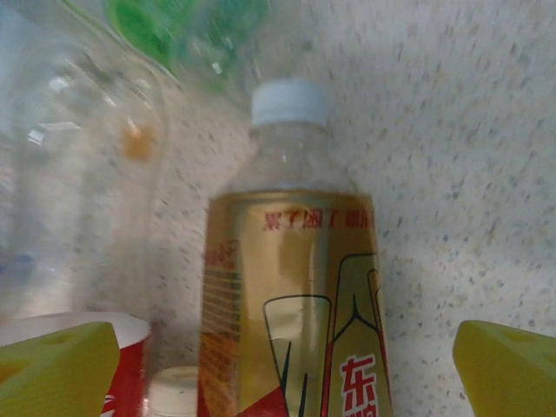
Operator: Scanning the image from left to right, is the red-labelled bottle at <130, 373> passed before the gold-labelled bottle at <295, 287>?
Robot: Yes.
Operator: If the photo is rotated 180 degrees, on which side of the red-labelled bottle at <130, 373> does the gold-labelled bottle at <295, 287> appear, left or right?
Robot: Left.
